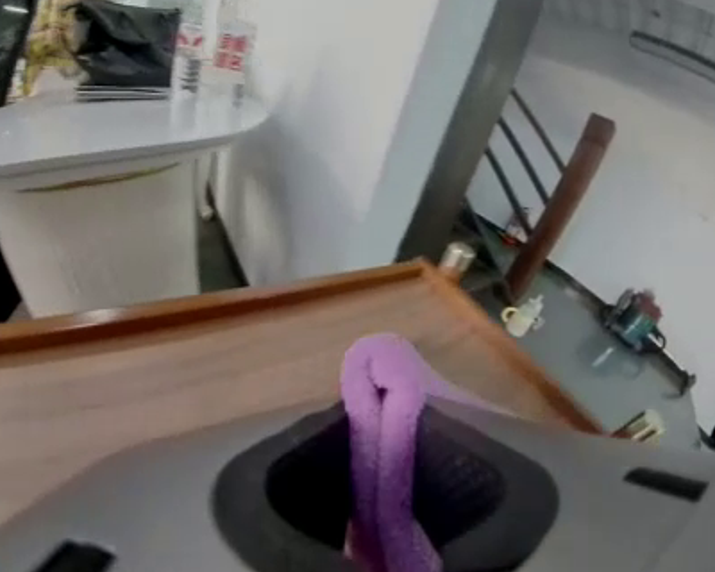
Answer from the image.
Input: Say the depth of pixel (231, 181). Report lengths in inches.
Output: 38.8 in
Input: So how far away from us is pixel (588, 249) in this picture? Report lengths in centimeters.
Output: 199.9 cm
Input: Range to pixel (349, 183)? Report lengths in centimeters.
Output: 40.3 cm
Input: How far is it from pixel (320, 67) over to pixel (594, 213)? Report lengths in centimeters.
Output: 269.2 cm
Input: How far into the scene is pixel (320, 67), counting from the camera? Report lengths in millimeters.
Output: 411 mm
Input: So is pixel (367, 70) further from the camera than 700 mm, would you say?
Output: no
